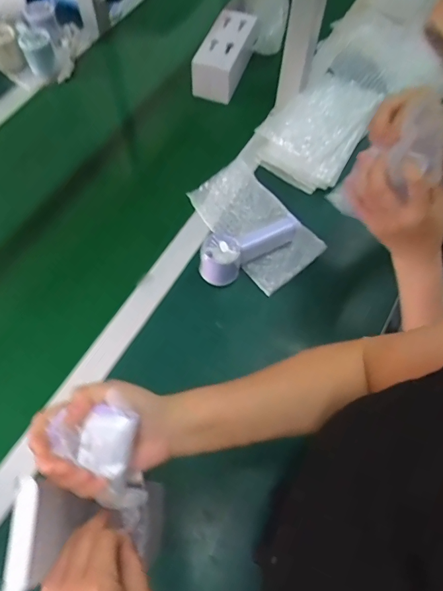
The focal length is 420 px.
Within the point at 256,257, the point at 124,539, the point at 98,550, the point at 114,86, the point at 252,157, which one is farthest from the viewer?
the point at 114,86

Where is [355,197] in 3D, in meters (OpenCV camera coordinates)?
(0.149, -0.109, 0.469)

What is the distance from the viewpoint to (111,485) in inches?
12.45

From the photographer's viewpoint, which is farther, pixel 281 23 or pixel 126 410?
pixel 281 23

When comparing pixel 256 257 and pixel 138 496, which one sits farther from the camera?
pixel 256 257

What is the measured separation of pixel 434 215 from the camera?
1.371 ft

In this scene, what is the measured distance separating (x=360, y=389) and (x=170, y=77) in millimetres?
864

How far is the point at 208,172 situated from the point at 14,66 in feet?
1.451

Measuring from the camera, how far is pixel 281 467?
487 mm

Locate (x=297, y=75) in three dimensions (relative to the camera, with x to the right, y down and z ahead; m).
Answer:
(0.133, -0.387, 0.739)

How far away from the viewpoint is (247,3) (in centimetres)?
89.3

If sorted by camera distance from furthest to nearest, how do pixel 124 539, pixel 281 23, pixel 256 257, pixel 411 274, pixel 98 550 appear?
1. pixel 281 23
2. pixel 256 257
3. pixel 411 274
4. pixel 124 539
5. pixel 98 550

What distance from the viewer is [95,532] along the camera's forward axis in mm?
302

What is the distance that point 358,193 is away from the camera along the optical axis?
461mm

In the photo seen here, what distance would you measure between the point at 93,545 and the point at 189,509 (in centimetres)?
21.8

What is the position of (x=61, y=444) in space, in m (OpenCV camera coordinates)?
(-0.118, 0.110, 0.311)

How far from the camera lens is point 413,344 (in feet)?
1.057

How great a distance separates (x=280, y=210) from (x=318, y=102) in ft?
0.793

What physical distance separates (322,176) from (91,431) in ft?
1.777

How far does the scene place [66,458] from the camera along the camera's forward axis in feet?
1.017

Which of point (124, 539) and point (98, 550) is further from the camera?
point (124, 539)

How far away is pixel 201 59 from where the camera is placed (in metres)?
0.783

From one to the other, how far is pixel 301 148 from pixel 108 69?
61.2 cm
